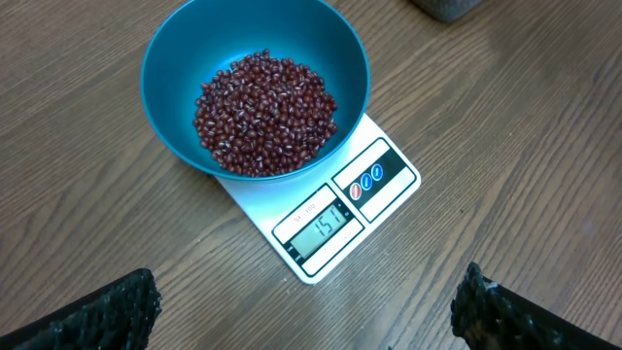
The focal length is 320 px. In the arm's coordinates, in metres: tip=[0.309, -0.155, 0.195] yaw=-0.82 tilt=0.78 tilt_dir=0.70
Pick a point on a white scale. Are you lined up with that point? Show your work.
White scale: at (316, 210)
Going straight down, the gripper lands at: (299, 282)
Error right in the picture ≈ 0.013 m
Error up in the picture ≈ 0.063 m
Picture right, in the arm's axes = (cos(yaw), sin(yaw)) = (cos(-0.82), sin(-0.82)) = (0.682, -0.731)
Picture up, in the arm's axes = (-sin(yaw), cos(yaw)) = (0.731, 0.682)
Move = error right × picture right + error up × picture up = 0.013 × (0.682, -0.731) + 0.063 × (0.731, 0.682) = (0.055, 0.033) m
New position = tip + move = (0.309, -0.155) + (0.055, 0.033) = (0.364, -0.122) m
Distance to move = √(0.055² + 0.033²) = 0.064 m
Lined up (within 0.02 m)? 0.064 ≥ 0.02, so no
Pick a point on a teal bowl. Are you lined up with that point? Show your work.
Teal bowl: at (215, 30)
Going straight down, the gripper lands at: (299, 282)
Error right in the picture ≈ -0.081 m
Error up in the picture ≈ 0.208 m
Picture right, in the arm's axes = (cos(yaw), sin(yaw)) = (cos(-0.82), sin(-0.82)) = (0.682, -0.731)
Picture up, in the arm's axes = (-sin(yaw), cos(yaw)) = (0.731, 0.682)
Move = error right × picture right + error up × picture up = -0.081 × (0.682, -0.731) + 0.208 × (0.731, 0.682) = (0.097, 0.201) m
New position = tip + move = (0.309, -0.155) + (0.097, 0.201) = (0.406, 0.046) m
Distance to move = √(0.097² + 0.201²) = 0.223 m
Lined up (within 0.02 m)? 0.223 ≥ 0.02, so no
